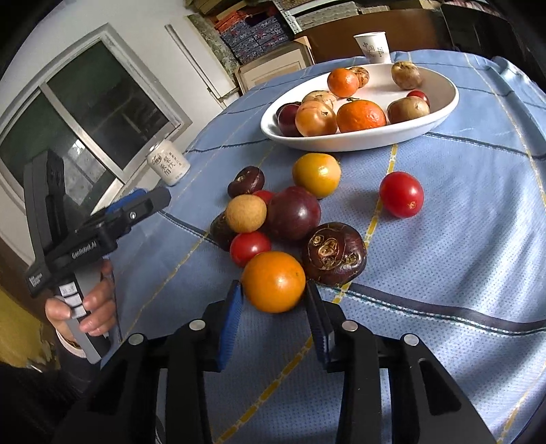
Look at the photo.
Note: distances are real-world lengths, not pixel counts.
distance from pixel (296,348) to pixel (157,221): 32.3 cm
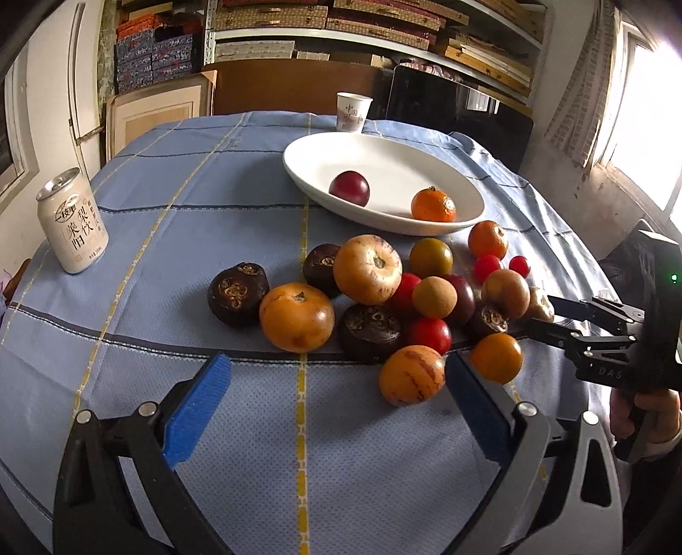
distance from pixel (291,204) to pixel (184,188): 14.4 cm
